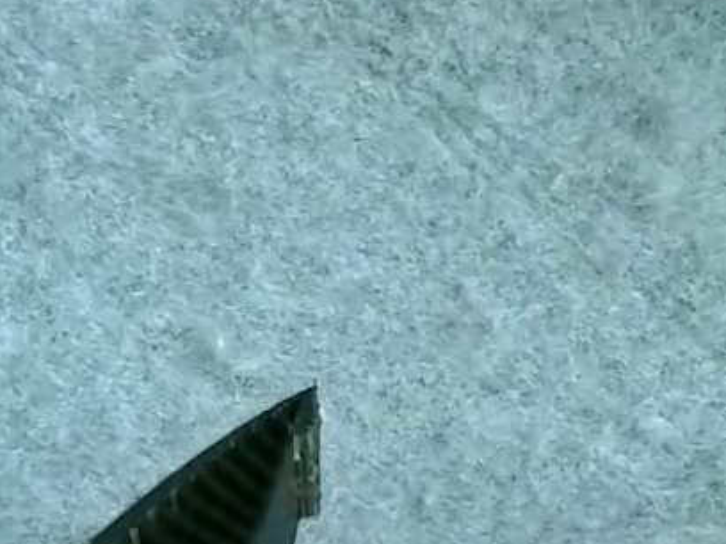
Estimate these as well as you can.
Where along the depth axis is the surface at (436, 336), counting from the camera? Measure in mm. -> Approx. 226 mm.
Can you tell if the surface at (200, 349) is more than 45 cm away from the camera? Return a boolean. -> False
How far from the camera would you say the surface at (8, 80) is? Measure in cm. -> Approx. 20.2 cm.
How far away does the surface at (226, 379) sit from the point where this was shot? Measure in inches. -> Approx. 8.8 in.
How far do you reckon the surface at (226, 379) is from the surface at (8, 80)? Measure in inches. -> Approx. 3.7 in.
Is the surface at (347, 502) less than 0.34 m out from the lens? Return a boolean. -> True
